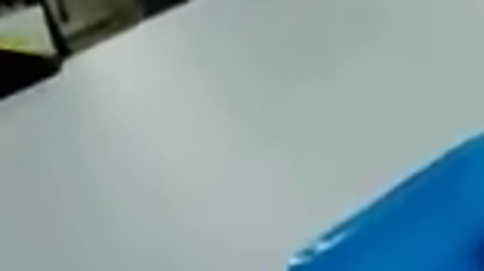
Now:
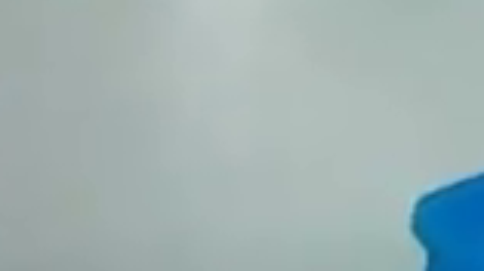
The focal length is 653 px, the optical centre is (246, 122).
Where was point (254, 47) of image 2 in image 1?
[147, 175]
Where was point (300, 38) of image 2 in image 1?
[187, 153]
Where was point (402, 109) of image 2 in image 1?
[281, 192]
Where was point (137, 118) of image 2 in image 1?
[57, 268]
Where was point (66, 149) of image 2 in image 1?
out of view
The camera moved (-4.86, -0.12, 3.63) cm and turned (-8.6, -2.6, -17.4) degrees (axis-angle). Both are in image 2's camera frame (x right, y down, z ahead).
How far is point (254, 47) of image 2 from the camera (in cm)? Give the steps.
In image 1: (147, 175)
Lens distortion: small
Without the rotation = (147, 175) rotated by (8.6, 2.6, 17.4) degrees = (180, 51)
Disparity in x = 180 - 254 = -74 px
Pixels from centre = 180 - 246 = -66 px
Depth = (focal length · move right - pixels from centre · move ahead) / disparity = (653 · (-4.86) - (-66) · 3.63) / (-74) = (-3173.58 - (-239.58)) / (-74) = -2934 / (-74) = 39.6 cm
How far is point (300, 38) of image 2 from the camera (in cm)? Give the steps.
In image 1: (187, 153)
Lens distortion: small
Without the rotation = (187, 153) rotated by (8.6, 2.6, 17.4) degrees = (224, 42)
Disparity in x = 224 - 300 = -76 px
Pixels from centre = 224 - 246 = -22 px
Depth = (focal length · move right - pixels from centre · move ahead) / disparity = (653 · (-4.86) - (-22) · 3.63) / (-76) = (-3173.58 - (-79.86)) / (-76) = -3093.72 / (-76) = 40.7 cm
